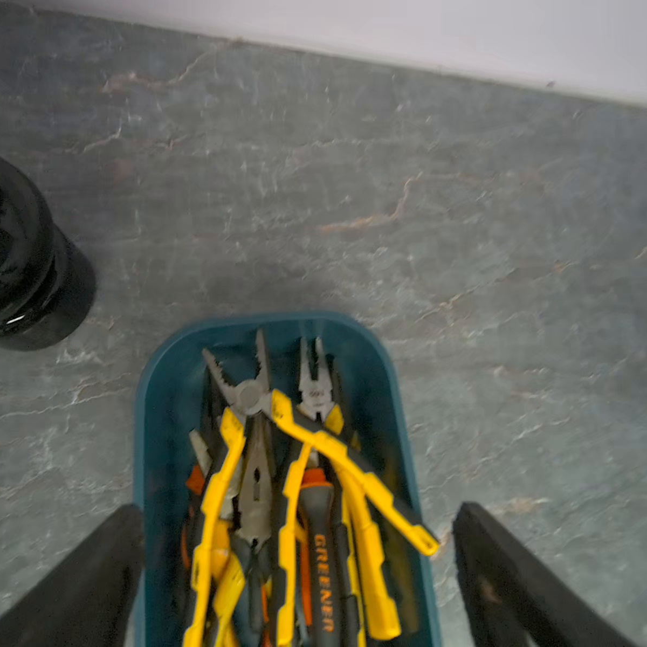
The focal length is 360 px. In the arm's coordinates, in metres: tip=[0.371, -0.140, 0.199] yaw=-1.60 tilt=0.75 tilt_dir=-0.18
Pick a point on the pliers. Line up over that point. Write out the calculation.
Pliers: at (294, 493)
Where the gripper would land: (260, 468)
Offset right in the picture: about 0.020 m
Offset up in the picture: about -0.012 m
Picture right, in the arm's axes = (cos(yaw), sin(yaw)) = (cos(-1.60), sin(-1.60)) = (-0.029, -1.000)
Picture up, in the arm's axes = (-sin(yaw), cos(yaw)) = (1.000, -0.029)
Move = offset right * picture right + offset up * picture up = 0.020 * (-0.029, -1.000) + (-0.012) * (1.000, -0.029) = (-0.013, -0.020) m
Target = tip + move = (0.371, -0.140) + (-0.013, -0.020) = (0.358, -0.160) m
Distance to move = sqrt((-0.013)^2 + (-0.020)^2) = 0.024 m
Already lined up (within 0.02 m)? 0.024 >= 0.02, so no
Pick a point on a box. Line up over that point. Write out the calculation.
Box: at (153, 426)
Where the gripper would land: (260, 468)
Offset right in the picture: about -0.067 m
Offset up in the picture: about 0.024 m
Picture right, in the arm's axes = (cos(yaw), sin(yaw)) = (cos(-1.60), sin(-1.60)) = (-0.029, -1.000)
Picture up, in the arm's axes = (-sin(yaw), cos(yaw)) = (1.000, -0.029)
Move = offset right * picture right + offset up * picture up = -0.067 * (-0.029, -1.000) + 0.024 * (1.000, -0.029) = (0.026, 0.066) m
Target = tip + move = (0.371, -0.140) + (0.026, 0.066) = (0.397, -0.074) m
Distance to move = sqrt(0.026^2 + 0.066^2) = 0.071 m
Already lined up (within 0.02 m)? 0.071 >= 0.02, so no
